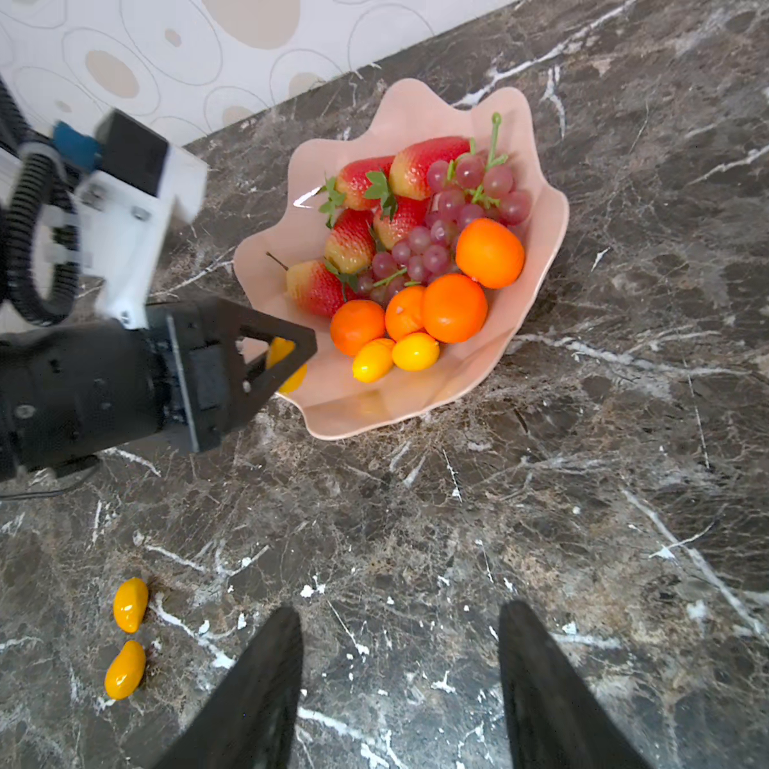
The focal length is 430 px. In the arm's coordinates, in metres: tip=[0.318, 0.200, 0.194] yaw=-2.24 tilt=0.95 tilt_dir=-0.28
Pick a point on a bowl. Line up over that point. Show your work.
Bowl: at (344, 407)
Spot straight below the gripper: (545, 588)
Gap right in the picture ≈ -0.108 m
Gap up in the picture ≈ 0.103 m
Picture right, in the arm's axes = (cos(yaw), sin(yaw)) = (cos(-2.24), sin(-2.24)) = (-0.620, -0.784)
Picture up, in the arm's axes = (-sin(yaw), cos(yaw)) = (0.784, -0.620)
Move = gap right × picture right + gap up × picture up = -0.108 × (-0.620, -0.784) + 0.103 × (0.784, -0.620) = (0.148, 0.021) m
New position = tip + move = (0.318, 0.200) + (0.148, 0.021) = (0.466, 0.221) m
Distance to move = √(0.148² + 0.021²) = 0.149 m
Lined up before moving (within 0.02 m)? 0.149 ≥ 0.02, so no
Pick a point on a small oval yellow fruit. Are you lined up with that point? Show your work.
Small oval yellow fruit: at (126, 671)
Spot straight below the gripper: (545, 588)
Gap right in the picture ≈ -0.326 m
Gap up in the picture ≈ -0.060 m
Picture right, in the arm's axes = (cos(yaw), sin(yaw)) = (cos(-2.24), sin(-2.24)) = (-0.620, -0.784)
Picture up, in the arm's axes = (-sin(yaw), cos(yaw)) = (0.784, -0.620)
Move = gap right × picture right + gap up × picture up = -0.326 × (-0.620, -0.784) + (-0.060) × (0.784, -0.620) = (0.155, 0.293) m
New position = tip + move = (0.318, 0.200) + (0.155, 0.293) = (0.473, 0.493) m
Distance to move = √(0.155² + 0.293²) = 0.331 m
Lined up (within 0.02 m)? 0.331 ≥ 0.02, so no
